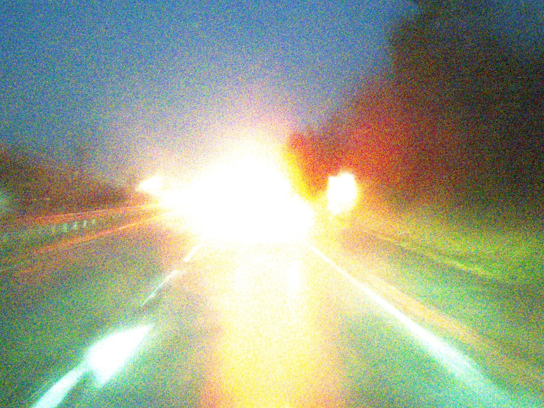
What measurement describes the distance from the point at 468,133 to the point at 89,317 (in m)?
22.2

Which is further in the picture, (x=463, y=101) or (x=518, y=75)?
(x=463, y=101)

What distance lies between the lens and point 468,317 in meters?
7.20

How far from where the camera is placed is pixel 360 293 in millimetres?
9551

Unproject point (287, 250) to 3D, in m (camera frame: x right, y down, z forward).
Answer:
(0.43, 1.21, 16.63)

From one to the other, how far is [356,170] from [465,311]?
3273cm

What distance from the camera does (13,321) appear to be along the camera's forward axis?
24.0 feet

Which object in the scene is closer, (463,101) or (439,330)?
(439,330)

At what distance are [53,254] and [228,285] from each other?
6.79 m

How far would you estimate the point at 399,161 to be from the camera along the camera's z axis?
37.3 m

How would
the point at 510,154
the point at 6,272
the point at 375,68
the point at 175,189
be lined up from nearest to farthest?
the point at 6,272, the point at 510,154, the point at 375,68, the point at 175,189

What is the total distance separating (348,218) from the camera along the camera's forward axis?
39996mm

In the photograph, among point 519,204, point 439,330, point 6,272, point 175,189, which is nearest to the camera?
point 439,330

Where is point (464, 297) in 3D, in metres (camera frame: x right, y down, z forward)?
(2.74, 1.27, 8.61)

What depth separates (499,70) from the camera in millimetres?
19222

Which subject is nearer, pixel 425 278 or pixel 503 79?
pixel 425 278

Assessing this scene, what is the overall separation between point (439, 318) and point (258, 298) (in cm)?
282

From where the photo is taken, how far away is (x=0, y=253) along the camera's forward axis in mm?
13662

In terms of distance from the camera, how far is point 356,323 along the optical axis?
739 cm

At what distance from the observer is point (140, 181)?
35.5m

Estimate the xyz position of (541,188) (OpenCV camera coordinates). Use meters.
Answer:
(8.11, -0.45, 18.11)

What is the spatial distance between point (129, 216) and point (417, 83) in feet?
52.4

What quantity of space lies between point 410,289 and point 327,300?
1313 mm
